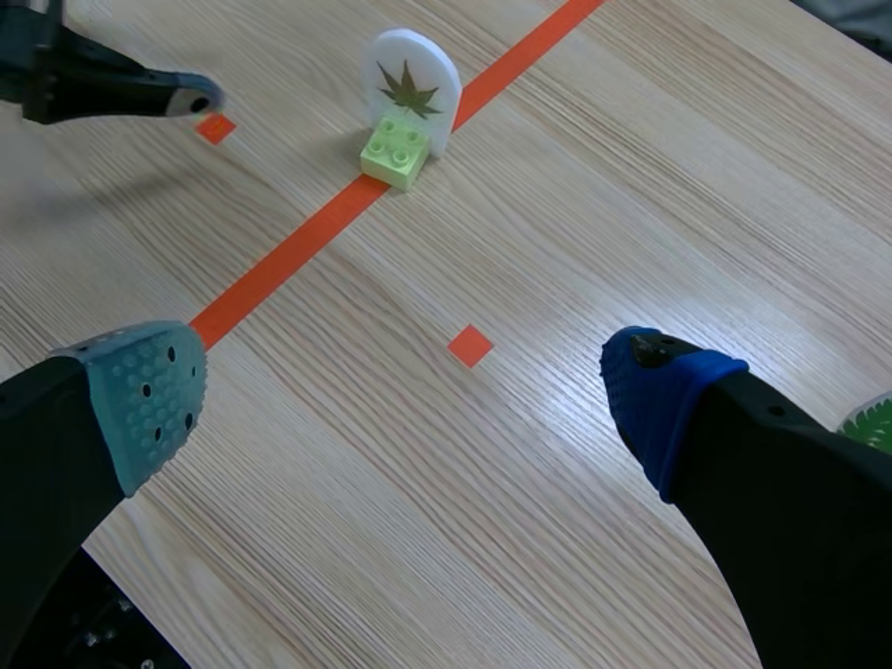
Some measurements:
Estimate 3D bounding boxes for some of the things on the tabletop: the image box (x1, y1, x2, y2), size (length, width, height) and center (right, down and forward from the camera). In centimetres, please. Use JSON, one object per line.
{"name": "light green toy brick", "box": [361, 117, 429, 191], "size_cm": [3.4, 3.3, 2.3], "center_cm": [-3.0, -11.0, 33.8]}

